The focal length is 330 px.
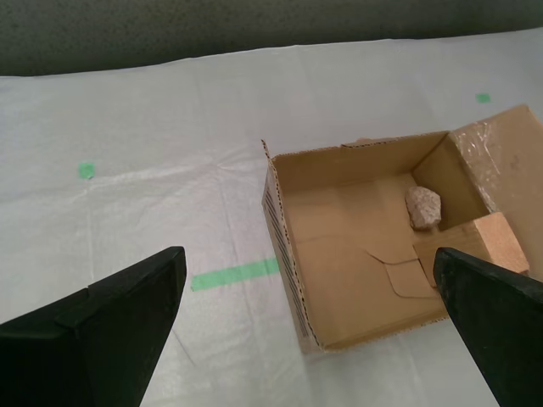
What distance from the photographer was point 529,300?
0.07m

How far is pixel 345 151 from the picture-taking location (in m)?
0.39

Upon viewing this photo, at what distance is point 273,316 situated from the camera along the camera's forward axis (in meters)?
0.40

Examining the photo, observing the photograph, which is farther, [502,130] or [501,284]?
[502,130]

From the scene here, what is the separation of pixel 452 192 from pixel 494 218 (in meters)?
0.09

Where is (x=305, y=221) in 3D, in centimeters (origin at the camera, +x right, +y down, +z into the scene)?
(3.7, 1.8, 44.6)

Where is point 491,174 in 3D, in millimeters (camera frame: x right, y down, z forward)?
(234, -37, 366)

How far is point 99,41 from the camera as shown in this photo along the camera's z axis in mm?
604

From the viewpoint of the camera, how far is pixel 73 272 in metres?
0.39

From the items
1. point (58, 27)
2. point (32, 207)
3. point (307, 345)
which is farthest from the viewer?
point (58, 27)

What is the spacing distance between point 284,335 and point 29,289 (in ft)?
0.97

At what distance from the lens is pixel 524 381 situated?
0.07 metres

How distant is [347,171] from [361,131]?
0.387 feet

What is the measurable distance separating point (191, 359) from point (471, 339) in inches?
13.53

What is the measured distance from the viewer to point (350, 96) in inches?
21.77

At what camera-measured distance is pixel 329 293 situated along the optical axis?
1.354ft

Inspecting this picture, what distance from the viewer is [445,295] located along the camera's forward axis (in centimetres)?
10.2

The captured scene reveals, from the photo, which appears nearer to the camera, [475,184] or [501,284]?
[501,284]

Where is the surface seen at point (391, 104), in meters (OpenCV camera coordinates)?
(0.189, -0.171, 0.557)

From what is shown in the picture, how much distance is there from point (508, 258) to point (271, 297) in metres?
0.25

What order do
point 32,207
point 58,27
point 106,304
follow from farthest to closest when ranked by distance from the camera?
point 58,27
point 32,207
point 106,304

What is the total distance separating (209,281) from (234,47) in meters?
0.49

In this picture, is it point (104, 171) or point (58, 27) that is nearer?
point (104, 171)
